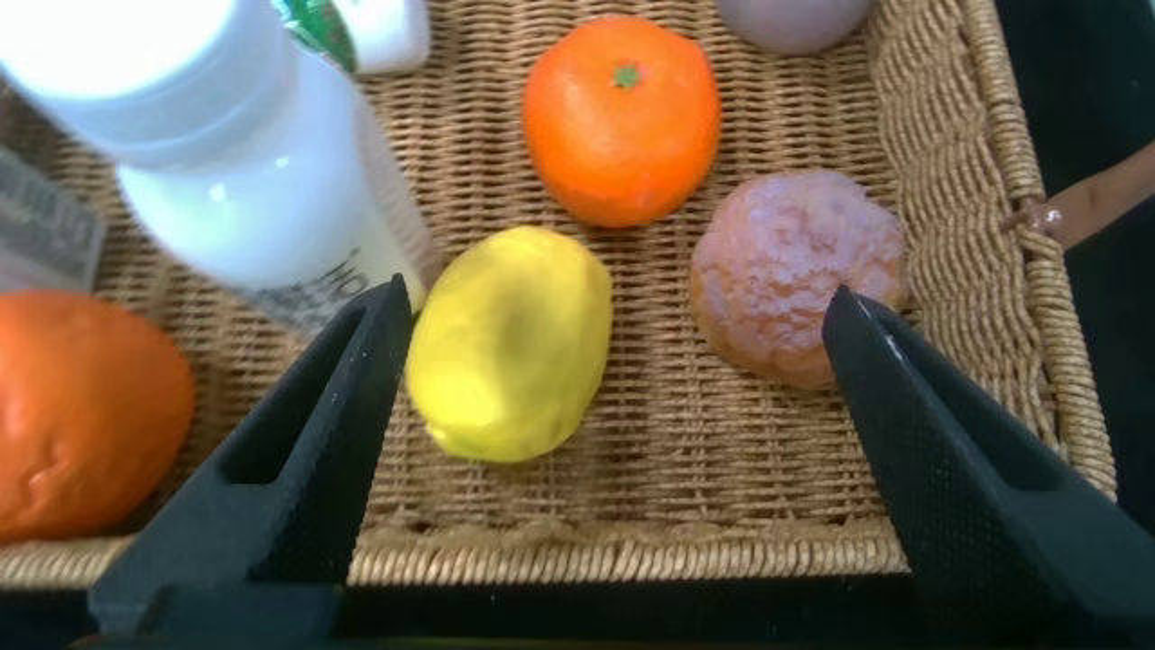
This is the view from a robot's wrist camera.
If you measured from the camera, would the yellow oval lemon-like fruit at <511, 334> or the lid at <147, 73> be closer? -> the lid
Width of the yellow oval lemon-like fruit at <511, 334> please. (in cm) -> around 5.9 cm
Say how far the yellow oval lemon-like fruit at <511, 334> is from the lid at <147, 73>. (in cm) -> around 10.4 cm
